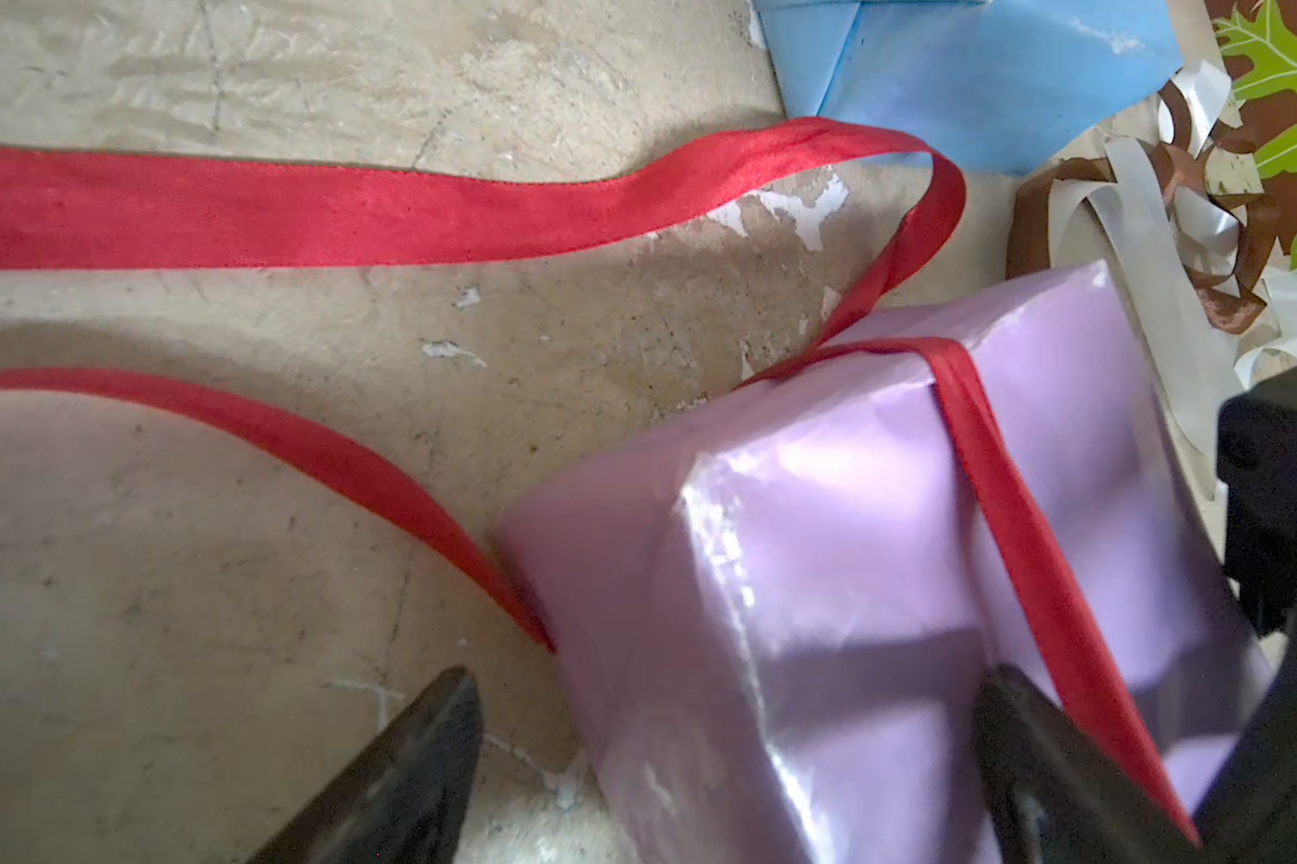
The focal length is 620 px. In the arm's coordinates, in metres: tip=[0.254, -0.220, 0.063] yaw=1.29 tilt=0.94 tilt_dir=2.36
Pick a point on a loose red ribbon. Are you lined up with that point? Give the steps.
Loose red ribbon: at (335, 209)
Where the gripper would land if lowered vertically: (736, 705)
Gap right in the picture ≈ -0.065 m
Gap up in the picture ≈ 0.083 m
Picture right, in the arm's axes = (cos(yaw), sin(yaw)) = (cos(1.29), sin(1.29)) = (0.277, 0.961)
Picture up, in the arm's axes = (-sin(yaw), cos(yaw)) = (-0.961, 0.277)
Move = gap right × picture right + gap up × picture up = -0.065 × (0.277, 0.961) + 0.083 × (-0.961, 0.277) = (-0.098, -0.039) m
Goal = tip + move = (0.254, -0.220) + (-0.098, -0.039) = (0.156, -0.259) m
Distance to move = √((-0.098)² + (-0.039)²) = 0.105 m
Lined up (within 0.02 m)? 0.105 ≥ 0.02, so no
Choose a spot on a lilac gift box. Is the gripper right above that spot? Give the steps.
Lilac gift box: at (861, 573)
Where the gripper would land if lowered vertically: (736, 705)
Gap right in the picture ≈ 0.009 m
Gap up in the picture ≈ 0.018 m
Picture right, in the arm's axes = (cos(yaw), sin(yaw)) = (cos(1.29), sin(1.29)) = (0.277, 0.961)
Picture up, in the arm's axes = (-sin(yaw), cos(yaw)) = (-0.961, 0.277)
Move = gap right × picture right + gap up × picture up = 0.009 × (0.277, 0.961) + 0.018 × (-0.961, 0.277) = (-0.015, 0.014) m
Goal = tip + move = (0.254, -0.220) + (-0.015, 0.014) = (0.239, -0.206) m
Distance to move = √((-0.015)² + 0.014²) = 0.021 m
Lined up (within 0.02 m)? 0.021 ≥ 0.02, so no
